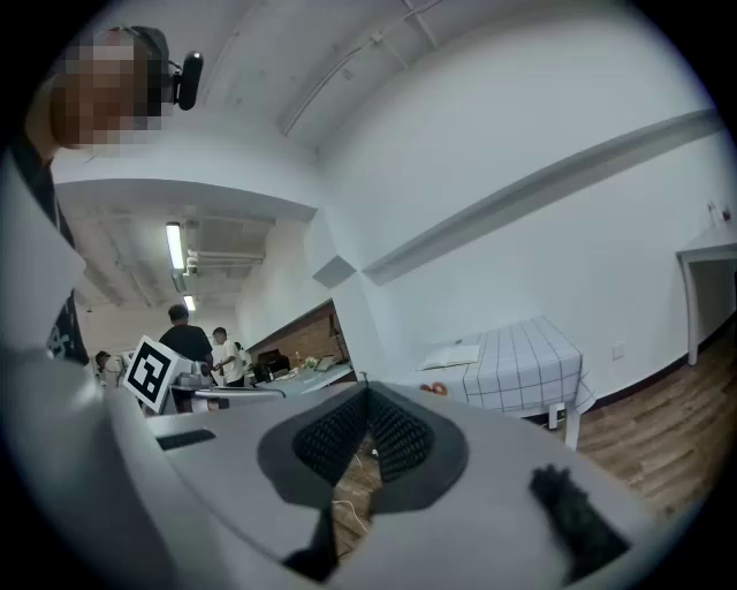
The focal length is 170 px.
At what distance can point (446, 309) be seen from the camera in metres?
1.13

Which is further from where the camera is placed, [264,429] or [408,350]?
[408,350]

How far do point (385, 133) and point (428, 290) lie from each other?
133.2 cm

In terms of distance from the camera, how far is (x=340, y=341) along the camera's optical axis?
170.5 cm

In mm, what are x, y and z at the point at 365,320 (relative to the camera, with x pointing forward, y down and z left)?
(1341, 199, 32)

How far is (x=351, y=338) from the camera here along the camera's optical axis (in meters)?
1.46

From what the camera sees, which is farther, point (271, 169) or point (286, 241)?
point (286, 241)

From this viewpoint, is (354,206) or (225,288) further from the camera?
(225,288)

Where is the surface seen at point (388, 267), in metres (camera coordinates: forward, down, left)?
(1.389, -0.222, -0.153)

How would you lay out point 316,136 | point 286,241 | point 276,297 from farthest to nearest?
1. point 276,297
2. point 286,241
3. point 316,136

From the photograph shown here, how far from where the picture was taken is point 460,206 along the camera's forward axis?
34.15 inches

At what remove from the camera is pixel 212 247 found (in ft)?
8.37

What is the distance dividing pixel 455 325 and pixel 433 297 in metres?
0.24

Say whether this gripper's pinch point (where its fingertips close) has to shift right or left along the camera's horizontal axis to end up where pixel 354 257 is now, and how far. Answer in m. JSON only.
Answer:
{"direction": "left", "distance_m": 0.120}

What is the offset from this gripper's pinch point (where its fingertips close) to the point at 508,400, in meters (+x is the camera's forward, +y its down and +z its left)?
(0.330, 0.299, -0.471)

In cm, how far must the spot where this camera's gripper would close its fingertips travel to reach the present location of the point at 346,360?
170.2

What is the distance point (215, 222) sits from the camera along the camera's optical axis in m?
2.13

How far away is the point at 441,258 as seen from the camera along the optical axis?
111.3 centimetres

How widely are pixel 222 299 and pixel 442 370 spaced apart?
6203 millimetres

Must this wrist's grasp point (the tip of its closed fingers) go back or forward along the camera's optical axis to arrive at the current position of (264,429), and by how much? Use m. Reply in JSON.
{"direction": "back", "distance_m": 0.056}

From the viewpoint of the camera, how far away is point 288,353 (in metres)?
2.74

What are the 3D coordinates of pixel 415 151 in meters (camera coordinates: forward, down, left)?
(0.992, -1.006, -0.317)

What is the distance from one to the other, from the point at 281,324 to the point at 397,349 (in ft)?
6.46

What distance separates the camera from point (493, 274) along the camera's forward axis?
91.6 cm

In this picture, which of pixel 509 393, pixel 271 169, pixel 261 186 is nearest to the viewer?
pixel 509 393

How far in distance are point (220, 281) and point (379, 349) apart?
458.0cm

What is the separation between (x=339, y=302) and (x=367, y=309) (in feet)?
1.09
